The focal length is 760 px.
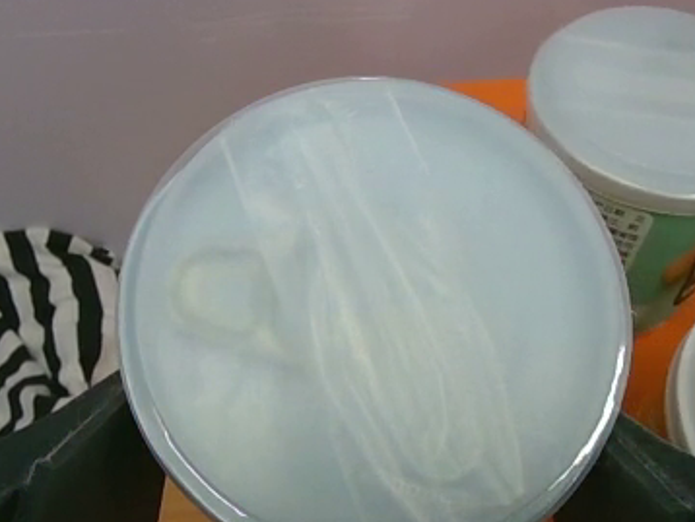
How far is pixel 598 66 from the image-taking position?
0.631 ft

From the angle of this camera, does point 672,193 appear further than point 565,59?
No

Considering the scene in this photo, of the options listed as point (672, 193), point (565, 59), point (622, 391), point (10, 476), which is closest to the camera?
point (10, 476)

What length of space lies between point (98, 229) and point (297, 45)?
0.834 feet

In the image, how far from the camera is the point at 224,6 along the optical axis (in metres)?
0.48

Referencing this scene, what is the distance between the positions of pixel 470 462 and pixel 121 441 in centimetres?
5.1

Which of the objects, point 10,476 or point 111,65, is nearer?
point 10,476

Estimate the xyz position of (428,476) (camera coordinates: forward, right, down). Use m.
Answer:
(0.101, 0.011, 0.029)

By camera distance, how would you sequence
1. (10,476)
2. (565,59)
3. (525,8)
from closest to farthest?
(10,476)
(565,59)
(525,8)

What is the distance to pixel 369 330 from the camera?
0.11 m

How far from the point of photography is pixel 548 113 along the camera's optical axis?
7.33 inches

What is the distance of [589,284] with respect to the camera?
0.374 ft

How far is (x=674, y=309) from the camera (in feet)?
0.73

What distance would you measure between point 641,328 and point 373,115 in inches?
5.38

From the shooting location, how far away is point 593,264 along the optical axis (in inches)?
4.54

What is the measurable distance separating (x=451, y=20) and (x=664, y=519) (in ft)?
1.50

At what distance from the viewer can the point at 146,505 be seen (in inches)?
4.85

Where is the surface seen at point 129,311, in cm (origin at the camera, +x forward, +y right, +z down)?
(11.0, -3.1, 0.7)

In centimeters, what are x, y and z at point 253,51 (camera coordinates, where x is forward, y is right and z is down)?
(50.7, -6.2, -13.8)

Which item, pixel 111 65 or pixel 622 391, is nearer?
pixel 622 391

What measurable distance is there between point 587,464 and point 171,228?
7.0 cm

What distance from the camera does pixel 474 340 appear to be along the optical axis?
0.360ft

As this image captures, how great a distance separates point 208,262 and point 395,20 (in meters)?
0.42
